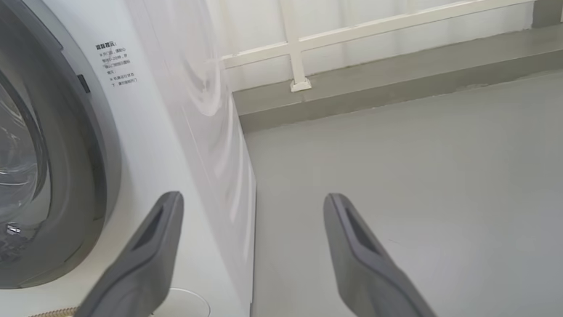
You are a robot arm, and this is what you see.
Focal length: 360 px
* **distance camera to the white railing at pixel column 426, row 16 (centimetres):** 132.9
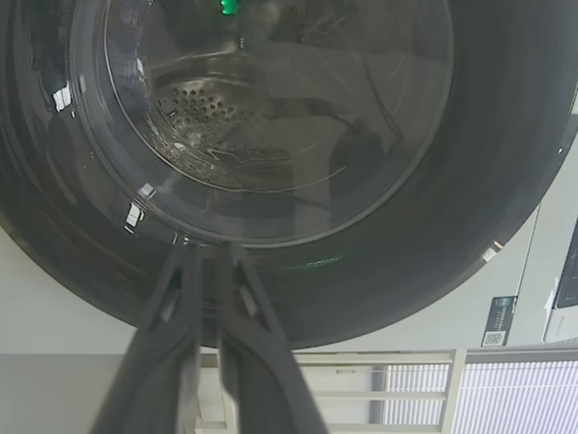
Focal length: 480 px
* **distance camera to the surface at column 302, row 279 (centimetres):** 45.6
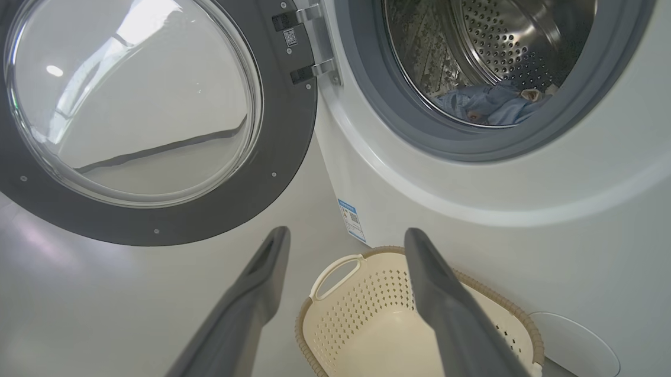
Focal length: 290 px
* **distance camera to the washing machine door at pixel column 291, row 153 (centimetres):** 50.9
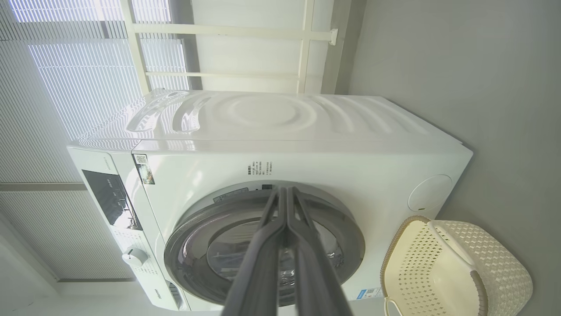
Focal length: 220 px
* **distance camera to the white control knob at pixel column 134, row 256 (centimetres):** 58.4
